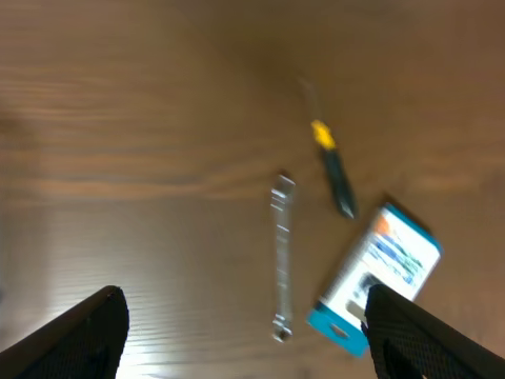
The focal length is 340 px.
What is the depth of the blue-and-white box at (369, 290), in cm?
35.6
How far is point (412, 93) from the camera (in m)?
0.38
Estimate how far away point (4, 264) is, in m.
0.31
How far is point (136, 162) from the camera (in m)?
0.33
